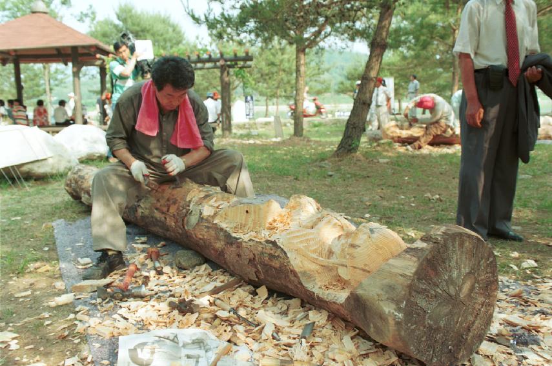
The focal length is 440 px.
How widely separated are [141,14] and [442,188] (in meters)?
27.8

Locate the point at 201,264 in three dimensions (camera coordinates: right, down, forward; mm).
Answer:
(-470, 515, 2812)

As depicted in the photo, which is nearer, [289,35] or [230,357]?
[230,357]

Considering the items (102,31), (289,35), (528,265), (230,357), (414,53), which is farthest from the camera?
(102,31)

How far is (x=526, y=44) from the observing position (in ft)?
9.89

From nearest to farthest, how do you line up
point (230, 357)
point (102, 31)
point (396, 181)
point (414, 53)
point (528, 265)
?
point (230, 357)
point (528, 265)
point (396, 181)
point (414, 53)
point (102, 31)

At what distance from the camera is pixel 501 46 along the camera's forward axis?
2.98 meters

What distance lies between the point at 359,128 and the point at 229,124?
20.9 ft

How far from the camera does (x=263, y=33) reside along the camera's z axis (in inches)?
300

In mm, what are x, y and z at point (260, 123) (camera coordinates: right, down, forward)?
(-735, -2816, 21062)

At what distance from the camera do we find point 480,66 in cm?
304

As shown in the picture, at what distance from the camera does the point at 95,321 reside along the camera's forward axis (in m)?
2.13

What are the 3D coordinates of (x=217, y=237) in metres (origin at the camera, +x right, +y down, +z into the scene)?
(-0.33, 0.31, 2.49)

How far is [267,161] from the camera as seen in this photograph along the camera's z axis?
7.32 meters

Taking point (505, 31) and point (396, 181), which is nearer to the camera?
point (505, 31)

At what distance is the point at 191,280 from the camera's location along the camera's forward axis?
8.57 ft

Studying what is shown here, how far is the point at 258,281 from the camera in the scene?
7.54ft

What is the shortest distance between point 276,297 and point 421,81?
20.1 metres

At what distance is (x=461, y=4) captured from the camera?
37.8 ft

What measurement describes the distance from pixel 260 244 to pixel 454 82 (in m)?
14.1

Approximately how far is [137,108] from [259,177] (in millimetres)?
2954

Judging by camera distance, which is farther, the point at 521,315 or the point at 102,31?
the point at 102,31

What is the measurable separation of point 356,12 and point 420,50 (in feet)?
29.3
